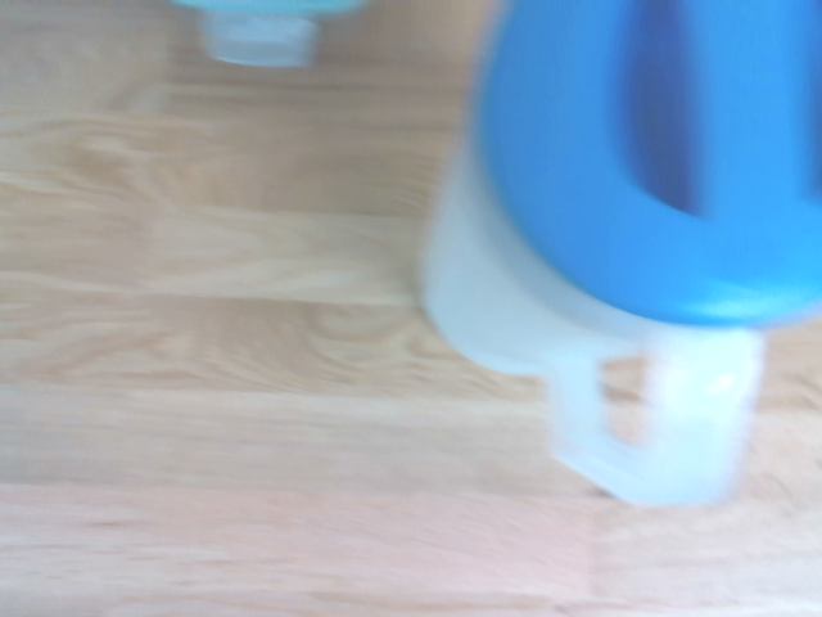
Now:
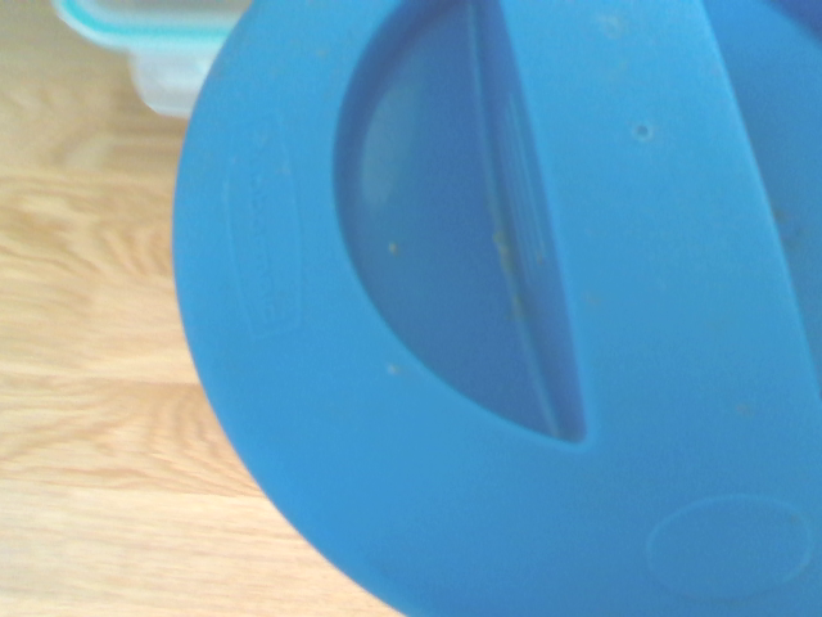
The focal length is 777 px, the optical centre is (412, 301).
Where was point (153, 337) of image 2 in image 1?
[203, 262]
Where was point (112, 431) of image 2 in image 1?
[167, 342]
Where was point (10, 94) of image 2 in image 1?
[76, 45]
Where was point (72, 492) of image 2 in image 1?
[131, 394]
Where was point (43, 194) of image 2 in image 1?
[105, 134]
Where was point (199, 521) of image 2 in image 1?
[243, 420]
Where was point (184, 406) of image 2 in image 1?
[230, 322]
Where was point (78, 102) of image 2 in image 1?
[137, 54]
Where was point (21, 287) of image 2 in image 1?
[85, 215]
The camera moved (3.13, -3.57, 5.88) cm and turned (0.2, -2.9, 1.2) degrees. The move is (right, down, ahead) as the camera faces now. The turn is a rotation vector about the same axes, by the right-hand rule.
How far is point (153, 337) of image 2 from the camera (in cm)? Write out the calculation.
Same point in image 1: (203, 262)
Lens distortion: small
Corrected for the turn = (203, 262) rotated by (-0.2, 2.9, -1.2) degrees = (244, 269)
Disparity in x = 244 - 153 = 91 px
Pixels from centre = 244 - 412 = -168 px
Depth = (focal length * move right - pixels from centre * move ahead) / disparity = (777 * 3.13 - (-168) * 5.88) / 91 = (2432.01 - (-987.84)) / 91 = 3419.85 / 91 = 37.6 cm
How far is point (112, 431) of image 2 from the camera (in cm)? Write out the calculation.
Same point in image 1: (167, 342)
Lens distortion: small
Corrected for the turn = (167, 342) rotated by (-0.2, 2.9, -1.2) degrees = (210, 349)
Disparity in x = 210 - 112 = 98 px
Pixels from centre = 210 - 412 = -202 px
Depth = (focal length * move right - pixels from centre * move ahead) / disparity = (777 * 3.13 - (-202) * 5.88) / 98 = (2432.01 - (-1187.76)) / 98 = 3619.77 / 98 = 36.9 cm
